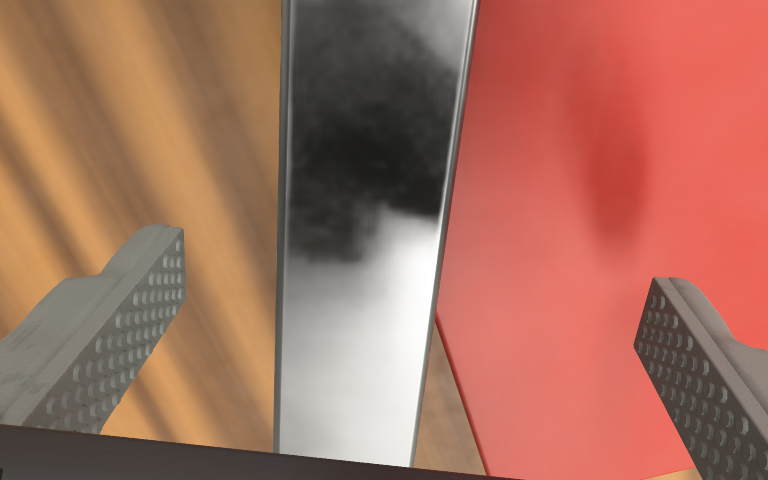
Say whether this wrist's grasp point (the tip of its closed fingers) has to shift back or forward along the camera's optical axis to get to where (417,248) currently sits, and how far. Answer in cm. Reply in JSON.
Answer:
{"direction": "back", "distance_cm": 2.1}

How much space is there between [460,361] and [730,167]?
90 millimetres

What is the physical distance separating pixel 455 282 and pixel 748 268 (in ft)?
0.27

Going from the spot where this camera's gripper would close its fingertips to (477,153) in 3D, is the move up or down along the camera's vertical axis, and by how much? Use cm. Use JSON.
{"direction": "up", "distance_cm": 3.4}

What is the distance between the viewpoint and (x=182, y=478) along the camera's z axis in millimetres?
71

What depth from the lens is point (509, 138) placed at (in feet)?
0.56

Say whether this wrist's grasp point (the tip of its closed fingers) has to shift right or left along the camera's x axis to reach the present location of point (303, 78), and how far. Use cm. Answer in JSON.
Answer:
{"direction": "left", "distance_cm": 2.2}

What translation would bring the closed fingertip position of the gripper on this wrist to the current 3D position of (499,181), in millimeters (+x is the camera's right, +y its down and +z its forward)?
(23, -27, 11)

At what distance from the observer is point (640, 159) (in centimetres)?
17.3

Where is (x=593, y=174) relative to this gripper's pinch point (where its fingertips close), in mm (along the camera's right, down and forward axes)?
(47, -28, 11)

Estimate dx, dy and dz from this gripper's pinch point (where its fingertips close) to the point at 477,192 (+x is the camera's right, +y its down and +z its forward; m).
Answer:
(0.017, -0.024, 0.012)

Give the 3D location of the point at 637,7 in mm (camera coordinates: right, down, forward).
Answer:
(59, -54, 156)

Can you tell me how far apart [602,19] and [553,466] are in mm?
140

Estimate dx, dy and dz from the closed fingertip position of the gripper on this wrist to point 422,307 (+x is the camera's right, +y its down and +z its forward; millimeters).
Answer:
(1, 3, -15)

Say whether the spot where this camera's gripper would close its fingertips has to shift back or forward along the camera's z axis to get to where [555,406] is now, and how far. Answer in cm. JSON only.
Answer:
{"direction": "forward", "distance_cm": 4.5}

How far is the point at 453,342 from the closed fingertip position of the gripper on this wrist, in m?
0.04

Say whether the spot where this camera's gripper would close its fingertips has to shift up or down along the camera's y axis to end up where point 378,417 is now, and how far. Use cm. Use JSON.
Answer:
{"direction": "down", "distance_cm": 3.1}

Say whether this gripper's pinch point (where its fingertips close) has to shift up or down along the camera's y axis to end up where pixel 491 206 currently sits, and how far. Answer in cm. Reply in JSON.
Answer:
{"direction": "up", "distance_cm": 2.0}

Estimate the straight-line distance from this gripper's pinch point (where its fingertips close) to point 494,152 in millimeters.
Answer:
40

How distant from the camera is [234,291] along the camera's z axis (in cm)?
32.6
